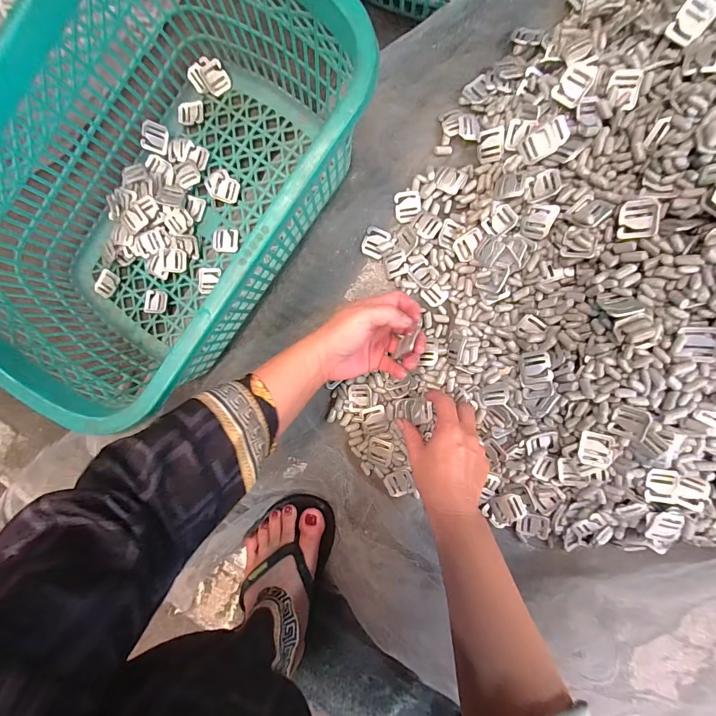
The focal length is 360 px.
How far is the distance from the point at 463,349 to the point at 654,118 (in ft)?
0.902

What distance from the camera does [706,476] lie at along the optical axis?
358mm

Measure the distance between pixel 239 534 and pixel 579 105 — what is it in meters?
0.596

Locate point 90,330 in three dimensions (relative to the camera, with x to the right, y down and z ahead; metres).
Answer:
(-0.342, -0.035, 0.457)

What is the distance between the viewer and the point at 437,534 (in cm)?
32.1

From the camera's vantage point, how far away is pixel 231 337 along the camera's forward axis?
0.452m

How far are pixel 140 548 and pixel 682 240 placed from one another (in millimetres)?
486

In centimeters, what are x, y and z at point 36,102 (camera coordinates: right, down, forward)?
(-33.2, -26.4, 37.0)

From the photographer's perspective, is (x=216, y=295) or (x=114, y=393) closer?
(x=216, y=295)

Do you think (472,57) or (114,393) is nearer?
(114,393)

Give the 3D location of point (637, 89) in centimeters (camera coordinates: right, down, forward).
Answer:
(27.7, -26.5, 35.5)

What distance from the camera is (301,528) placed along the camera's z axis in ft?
1.418

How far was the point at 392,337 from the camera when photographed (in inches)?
15.66

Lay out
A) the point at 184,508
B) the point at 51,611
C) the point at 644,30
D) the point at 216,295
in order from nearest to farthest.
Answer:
the point at 51,611 → the point at 184,508 → the point at 216,295 → the point at 644,30

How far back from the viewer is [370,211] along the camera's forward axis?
0.444 metres

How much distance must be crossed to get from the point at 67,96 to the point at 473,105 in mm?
453

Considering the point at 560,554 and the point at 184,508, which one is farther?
the point at 560,554

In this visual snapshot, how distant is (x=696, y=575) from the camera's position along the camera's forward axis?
39.5cm

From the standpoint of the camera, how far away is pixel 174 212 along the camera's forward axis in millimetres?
468

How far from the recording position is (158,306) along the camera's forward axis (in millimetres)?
480

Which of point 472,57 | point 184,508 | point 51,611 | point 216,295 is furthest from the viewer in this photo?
point 472,57

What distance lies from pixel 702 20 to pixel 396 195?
1.040 ft

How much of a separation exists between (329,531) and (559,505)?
0.271 metres
